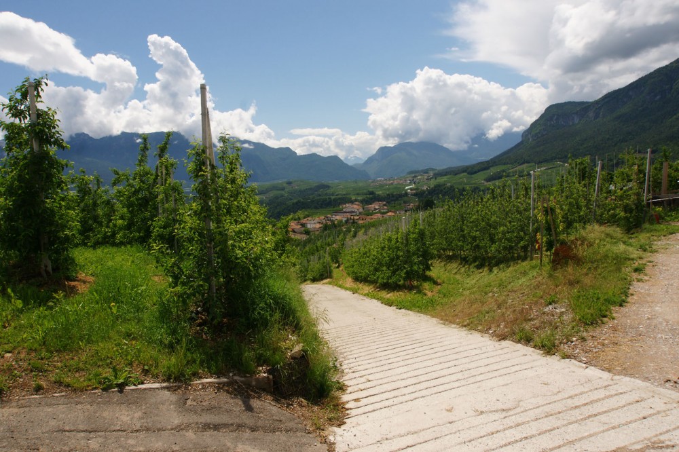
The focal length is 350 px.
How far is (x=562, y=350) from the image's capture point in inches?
280

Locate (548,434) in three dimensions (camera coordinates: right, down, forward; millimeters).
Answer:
(2363, 2355, 4008)

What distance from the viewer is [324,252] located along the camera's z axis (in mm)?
56000

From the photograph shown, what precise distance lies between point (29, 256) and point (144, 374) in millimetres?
5249

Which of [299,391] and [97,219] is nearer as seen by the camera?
[299,391]

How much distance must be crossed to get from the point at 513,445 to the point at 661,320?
615 cm

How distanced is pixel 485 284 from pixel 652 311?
7.26m

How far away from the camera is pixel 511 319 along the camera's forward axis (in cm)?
920

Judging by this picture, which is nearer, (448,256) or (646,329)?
(646,329)

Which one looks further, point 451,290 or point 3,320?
point 451,290

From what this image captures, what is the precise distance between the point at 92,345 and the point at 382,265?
20.9m

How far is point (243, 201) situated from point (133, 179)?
38.1 feet

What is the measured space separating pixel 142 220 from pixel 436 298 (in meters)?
13.5

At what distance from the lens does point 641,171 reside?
26.2 meters

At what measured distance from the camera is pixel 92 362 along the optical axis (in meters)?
4.68

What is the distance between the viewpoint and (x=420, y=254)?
2250 centimetres

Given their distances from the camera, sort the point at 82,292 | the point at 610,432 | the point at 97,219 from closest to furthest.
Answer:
the point at 610,432
the point at 82,292
the point at 97,219

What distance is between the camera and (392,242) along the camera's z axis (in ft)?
78.3

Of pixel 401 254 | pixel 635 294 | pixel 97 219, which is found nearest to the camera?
pixel 635 294

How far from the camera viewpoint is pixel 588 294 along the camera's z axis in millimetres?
8898

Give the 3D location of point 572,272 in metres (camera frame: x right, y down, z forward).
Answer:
(6.78, 1.35, 10.30)

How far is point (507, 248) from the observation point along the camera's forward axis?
24.1 m

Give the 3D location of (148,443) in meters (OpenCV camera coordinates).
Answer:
(-1.96, 2.23, 3.63)
